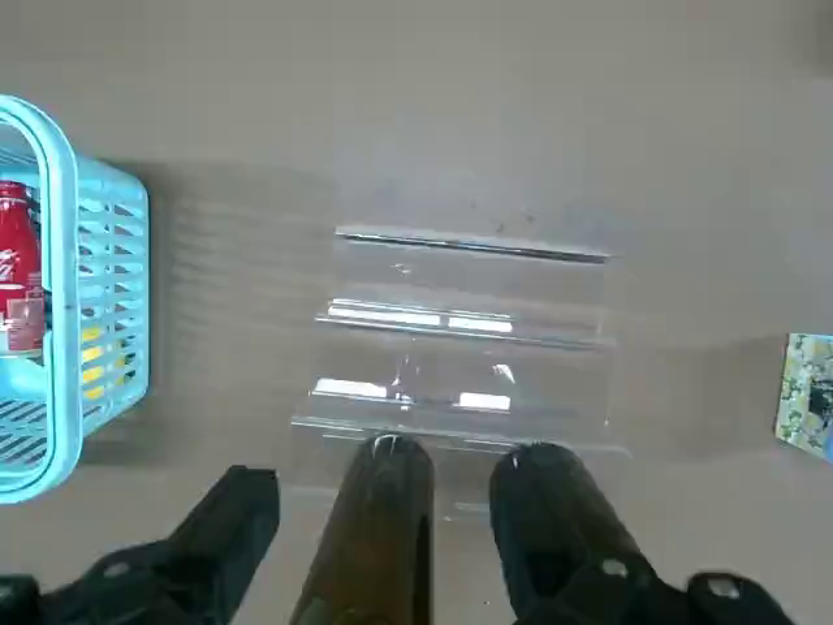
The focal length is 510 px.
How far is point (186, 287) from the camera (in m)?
0.56
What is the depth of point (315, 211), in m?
0.55
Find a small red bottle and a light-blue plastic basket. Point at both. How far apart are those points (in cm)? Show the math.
Small red bottle: pixel (21, 292), depth ≈ 52.6 cm
Light-blue plastic basket: pixel (87, 205), depth ≈ 44.0 cm
Offset across the image ≈ 14.7 cm
Depth offset = 52.6 - 44.0 = 8.6 cm
Distance = sqrt(offset across the image^2 + depth offset^2) = sqrt(14.7^2 + 8.6^2) = 17.0 cm
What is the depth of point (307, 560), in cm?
60.0
